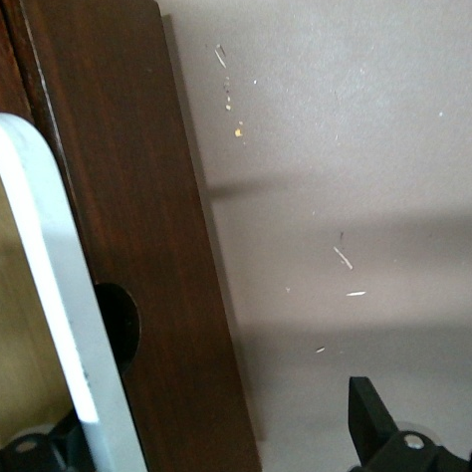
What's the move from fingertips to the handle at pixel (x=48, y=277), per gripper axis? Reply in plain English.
Approximately 4.7 cm to the left, 5.7 cm up and 5.6 cm back.
